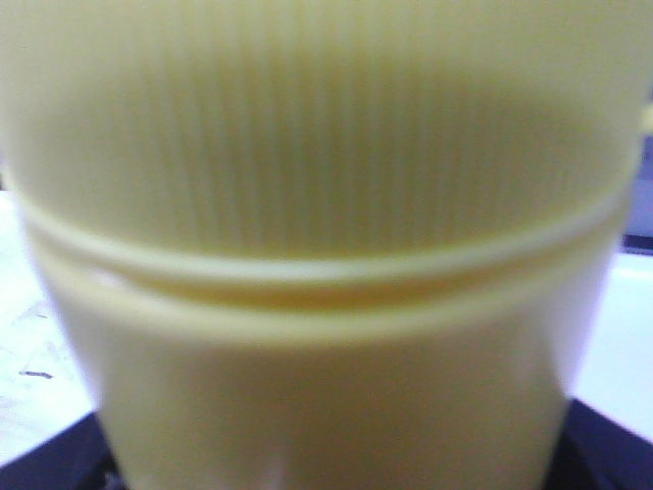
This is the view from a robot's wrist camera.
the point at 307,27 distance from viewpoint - 130 mm.
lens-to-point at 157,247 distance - 170 mm.
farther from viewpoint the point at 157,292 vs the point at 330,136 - The point at 157,292.
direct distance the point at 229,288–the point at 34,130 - 88 mm.
